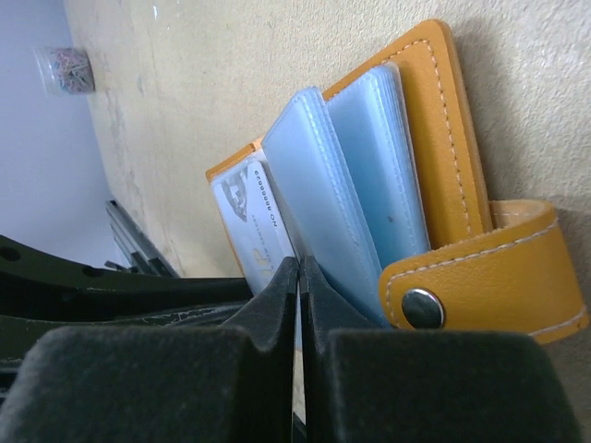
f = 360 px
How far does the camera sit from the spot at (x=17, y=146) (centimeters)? That's 54.6 cm.
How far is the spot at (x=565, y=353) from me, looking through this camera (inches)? It's 3.2 in away.
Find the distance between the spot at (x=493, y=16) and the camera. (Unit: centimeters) I'd estimate 7.5 cm.
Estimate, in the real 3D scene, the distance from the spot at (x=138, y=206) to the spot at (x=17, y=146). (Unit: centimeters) Close to 26.9 cm.
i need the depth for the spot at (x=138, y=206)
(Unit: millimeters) Its depth is about 448 mm.
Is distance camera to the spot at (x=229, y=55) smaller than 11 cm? no
